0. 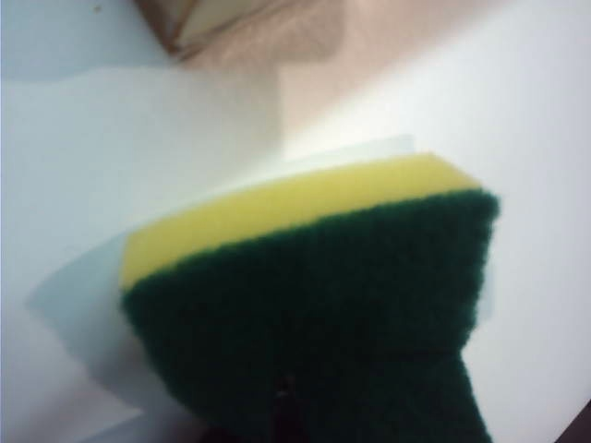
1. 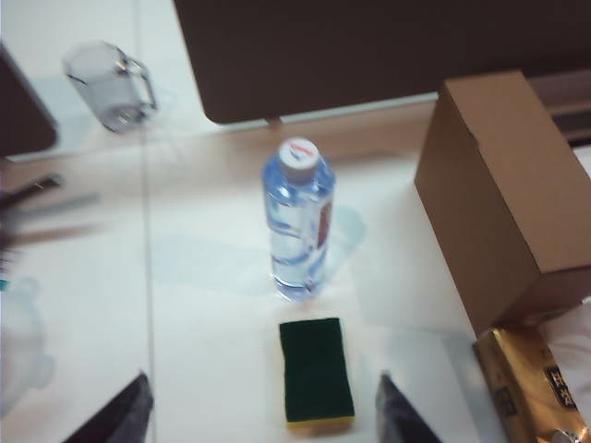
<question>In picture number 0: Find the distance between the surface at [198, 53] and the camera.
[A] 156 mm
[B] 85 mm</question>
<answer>[B] 85 mm</answer>
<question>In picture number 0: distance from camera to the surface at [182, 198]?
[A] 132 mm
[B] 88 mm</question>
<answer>[B] 88 mm</answer>
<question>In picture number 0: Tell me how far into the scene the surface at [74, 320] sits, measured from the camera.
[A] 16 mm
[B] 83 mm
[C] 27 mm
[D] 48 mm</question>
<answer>[B] 83 mm</answer>
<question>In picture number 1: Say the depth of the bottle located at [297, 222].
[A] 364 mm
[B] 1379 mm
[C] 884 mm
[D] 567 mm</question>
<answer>[A] 364 mm</answer>
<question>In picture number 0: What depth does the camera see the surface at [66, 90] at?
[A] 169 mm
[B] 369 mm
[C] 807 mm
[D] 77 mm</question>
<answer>[D] 77 mm</answer>
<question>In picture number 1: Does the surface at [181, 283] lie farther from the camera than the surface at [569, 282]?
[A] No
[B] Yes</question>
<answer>[B] Yes</answer>
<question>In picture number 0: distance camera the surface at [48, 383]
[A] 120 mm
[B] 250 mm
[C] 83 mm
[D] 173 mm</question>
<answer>[C] 83 mm</answer>
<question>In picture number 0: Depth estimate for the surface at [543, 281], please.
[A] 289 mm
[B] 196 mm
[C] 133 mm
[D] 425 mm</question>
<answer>[C] 133 mm</answer>
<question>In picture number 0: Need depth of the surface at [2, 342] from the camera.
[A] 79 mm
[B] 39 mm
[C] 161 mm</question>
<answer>[A] 79 mm</answer>
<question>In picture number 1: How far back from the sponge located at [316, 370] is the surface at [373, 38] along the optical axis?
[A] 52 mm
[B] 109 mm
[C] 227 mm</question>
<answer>[B] 109 mm</answer>
